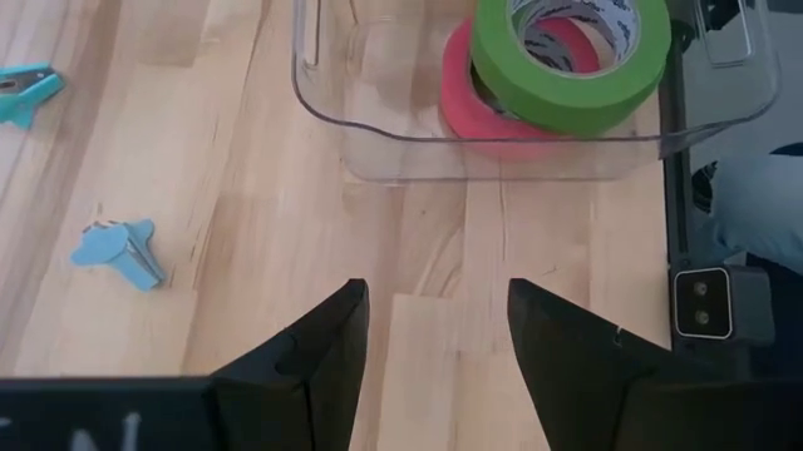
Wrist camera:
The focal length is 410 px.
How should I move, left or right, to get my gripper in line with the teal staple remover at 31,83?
From what I can see, left.
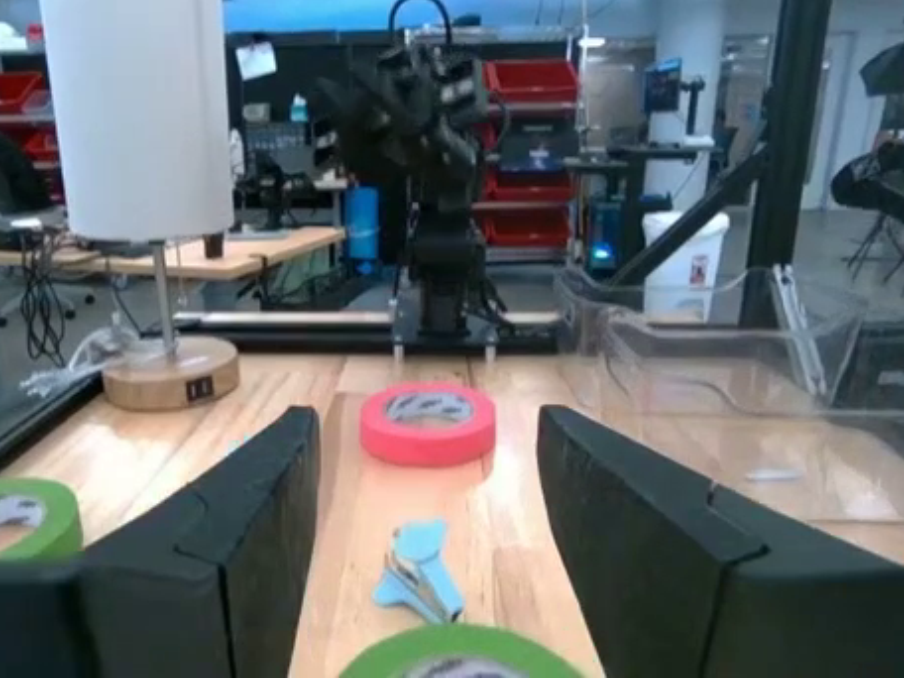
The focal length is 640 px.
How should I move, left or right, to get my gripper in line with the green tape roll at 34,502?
From what I can see, left.
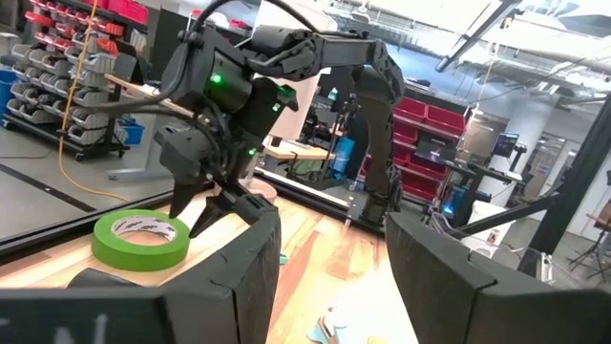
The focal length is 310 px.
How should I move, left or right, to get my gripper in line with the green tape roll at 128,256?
From what I can see, left.
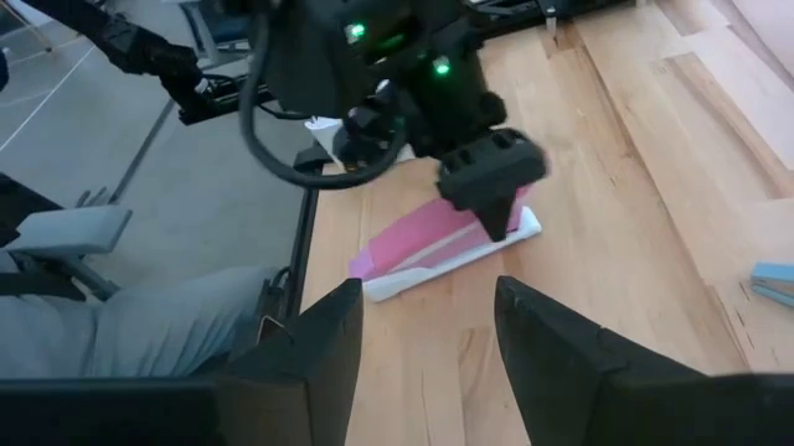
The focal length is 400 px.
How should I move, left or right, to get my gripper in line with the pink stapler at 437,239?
From what I can see, right.
